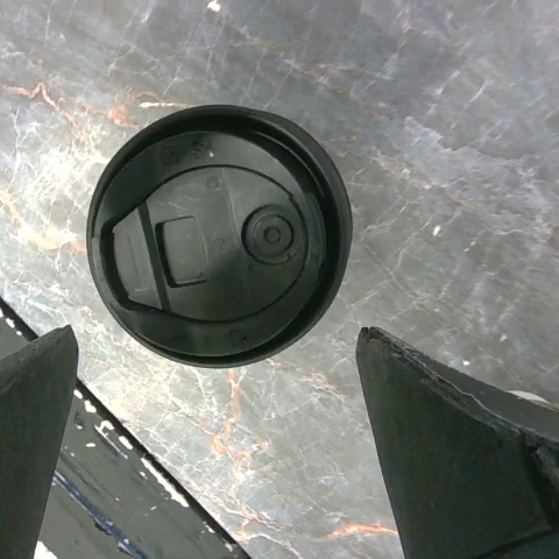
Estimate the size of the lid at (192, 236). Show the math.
Actual size ≈ 8.5 cm
Endpoints: (87, 236), (349, 236)
Size in pixels = 349 - 87 = 262 px
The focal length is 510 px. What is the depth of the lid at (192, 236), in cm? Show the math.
Distance = focal length × actual size / size in pixels = 510 × 8.5 / 262 = 16.5 cm
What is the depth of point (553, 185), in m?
0.253
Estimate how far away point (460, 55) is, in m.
0.243
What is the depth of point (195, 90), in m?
0.265
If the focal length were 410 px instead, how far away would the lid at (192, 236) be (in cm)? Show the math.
Distance = focal length × actual size / size in pixels = 410 × 8.5 / 262 = 13.3 cm
